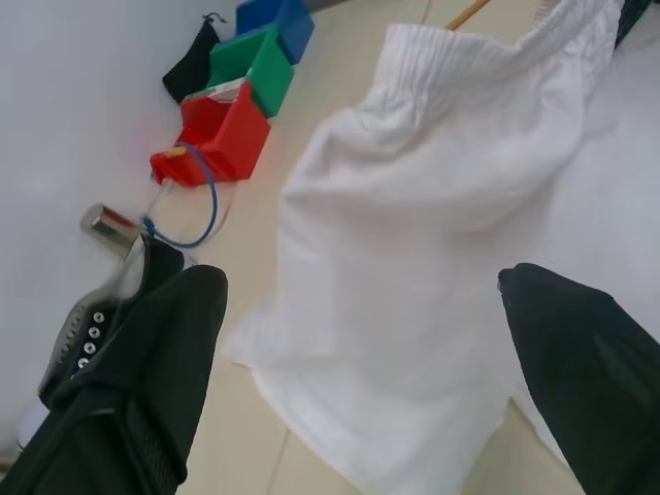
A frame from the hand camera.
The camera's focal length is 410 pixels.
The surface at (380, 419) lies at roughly 29.2cm from the camera.
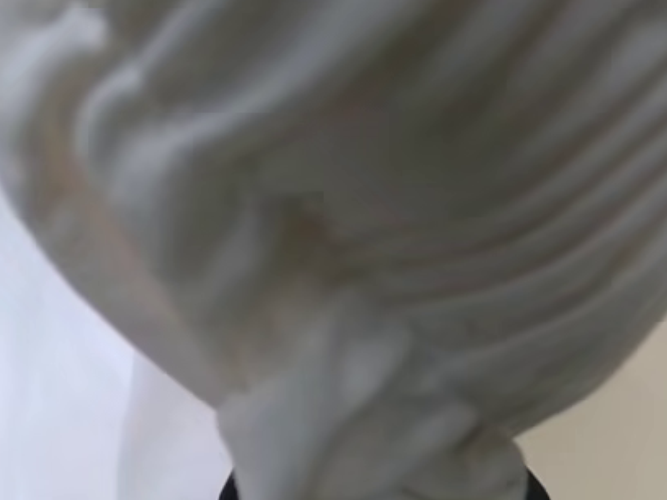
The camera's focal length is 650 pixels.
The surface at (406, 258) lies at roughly 6.0cm from the camera.
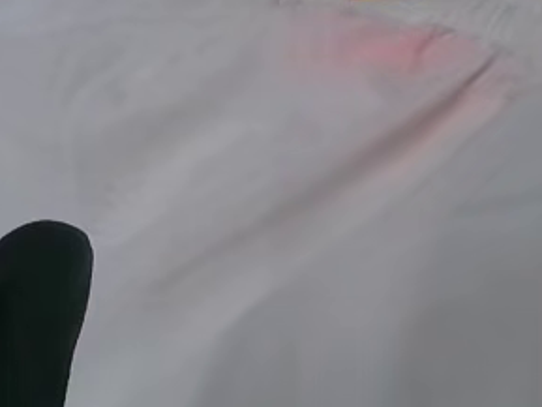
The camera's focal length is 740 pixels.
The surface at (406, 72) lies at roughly 24.2cm from the camera.
